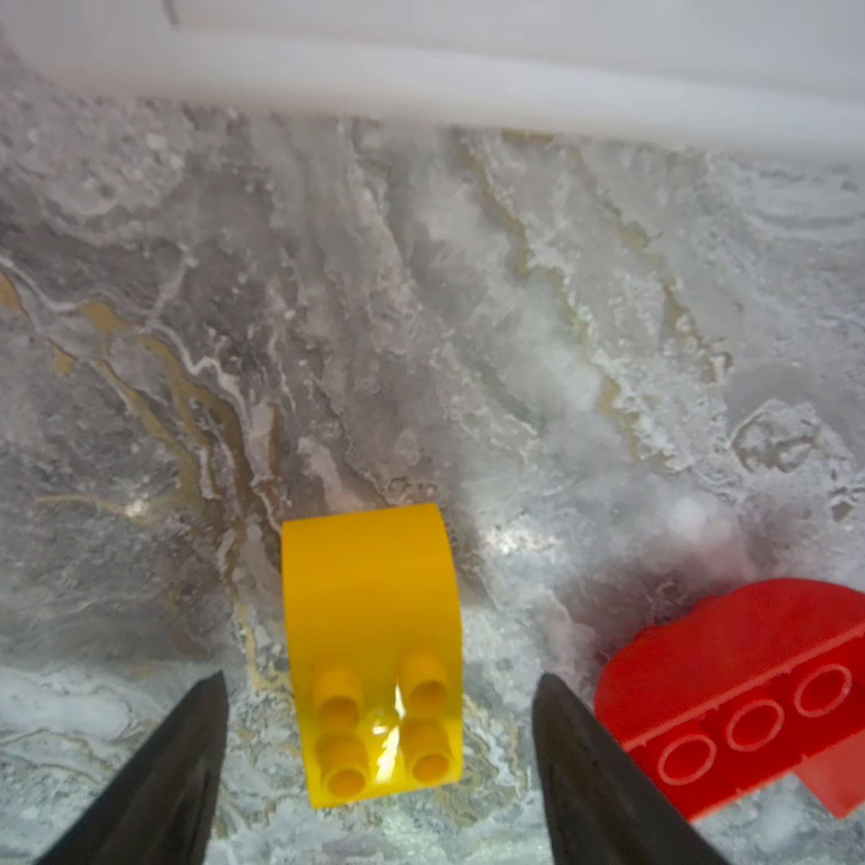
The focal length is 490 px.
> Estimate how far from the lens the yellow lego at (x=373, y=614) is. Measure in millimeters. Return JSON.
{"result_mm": 88}
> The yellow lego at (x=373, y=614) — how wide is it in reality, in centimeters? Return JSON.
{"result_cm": 3.1}
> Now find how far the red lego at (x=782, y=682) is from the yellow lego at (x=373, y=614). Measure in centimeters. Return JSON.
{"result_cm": 9.3}
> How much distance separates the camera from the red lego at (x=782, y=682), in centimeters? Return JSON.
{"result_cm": 10.6}
